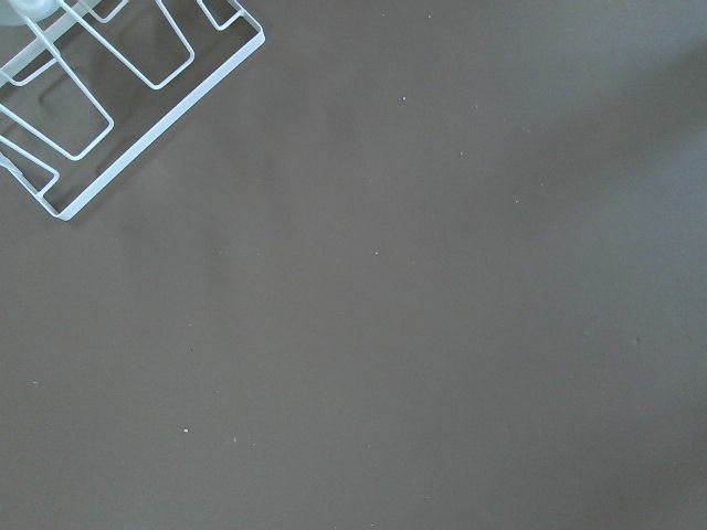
Question: What's the distance from my viewpoint to the spot at pixel 487,324? Reply in plain English.
Answer: From the lens, the spot at pixel 487,324 is about 40.8 cm away.

Question: I want to know how far the spot at pixel 436,348 is from the camera. Reply in plain English.
Answer: In this image, the depth of the spot at pixel 436,348 is roughly 40.6 cm.

Question: How much distance separates the camera from the spot at pixel 496,112? Reply in plain English.
Answer: From the lens, the spot at pixel 496,112 is about 43.0 cm away.

Question: What distance separates the spot at pixel 286,126 from the camera? Reply in plain English.
Answer: From the viewpoint of this photo, the spot at pixel 286,126 is 42.9 cm away.

Question: Can you tell how far the spot at pixel 610,375 is from the camera? Reply in plain English.
Answer: The z-distance from the camera to the spot at pixel 610,375 is 40.2 cm.

